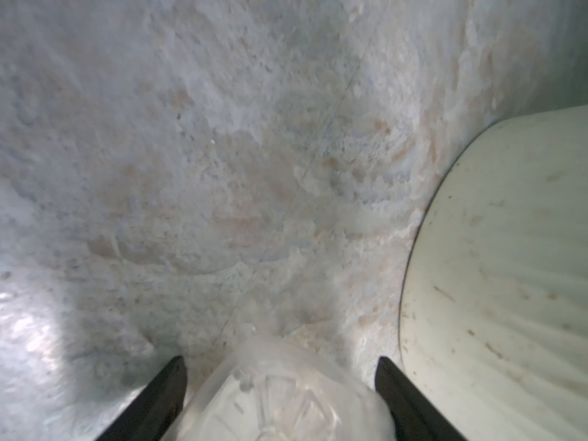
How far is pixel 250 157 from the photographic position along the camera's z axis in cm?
9.2

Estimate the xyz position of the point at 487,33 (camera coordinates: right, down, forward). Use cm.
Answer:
(11.2, -10.1, 15.5)

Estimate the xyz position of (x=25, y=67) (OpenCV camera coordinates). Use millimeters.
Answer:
(-67, -36, 58)

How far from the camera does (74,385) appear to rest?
7.4 cm

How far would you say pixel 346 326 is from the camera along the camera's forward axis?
138mm

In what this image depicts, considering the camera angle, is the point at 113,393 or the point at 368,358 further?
the point at 368,358

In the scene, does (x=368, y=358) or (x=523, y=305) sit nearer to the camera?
(x=523, y=305)

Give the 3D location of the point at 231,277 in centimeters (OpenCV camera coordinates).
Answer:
(-2.5, 2.1, 9.7)

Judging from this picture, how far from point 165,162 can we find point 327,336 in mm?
110

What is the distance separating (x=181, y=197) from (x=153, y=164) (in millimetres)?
13

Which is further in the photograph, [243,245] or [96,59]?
[243,245]

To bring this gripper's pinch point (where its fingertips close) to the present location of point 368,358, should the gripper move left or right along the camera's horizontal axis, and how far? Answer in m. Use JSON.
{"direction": "right", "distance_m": 0.053}

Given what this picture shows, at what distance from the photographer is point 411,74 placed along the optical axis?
12.9 cm

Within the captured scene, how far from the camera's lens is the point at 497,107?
17.7 cm

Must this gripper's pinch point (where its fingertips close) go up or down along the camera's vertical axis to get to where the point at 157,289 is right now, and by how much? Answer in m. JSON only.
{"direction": "up", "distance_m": 0.031}

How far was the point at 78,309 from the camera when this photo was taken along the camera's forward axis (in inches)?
2.80

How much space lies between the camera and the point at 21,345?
0.214 ft

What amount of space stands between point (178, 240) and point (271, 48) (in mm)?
72

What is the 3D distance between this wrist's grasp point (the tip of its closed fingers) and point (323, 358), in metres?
0.050

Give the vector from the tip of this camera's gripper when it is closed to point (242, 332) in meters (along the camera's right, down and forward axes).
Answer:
(-0.015, -0.008, 0.011)

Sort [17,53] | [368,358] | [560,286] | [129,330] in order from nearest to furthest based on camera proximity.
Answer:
[17,53] < [129,330] < [560,286] < [368,358]

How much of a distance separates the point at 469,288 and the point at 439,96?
0.096 m

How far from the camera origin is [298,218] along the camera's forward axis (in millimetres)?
109

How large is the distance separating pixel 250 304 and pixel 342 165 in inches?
2.79

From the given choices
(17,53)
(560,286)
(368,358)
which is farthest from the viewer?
(368,358)

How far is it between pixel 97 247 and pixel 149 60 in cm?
5.5

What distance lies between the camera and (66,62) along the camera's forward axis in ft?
0.201
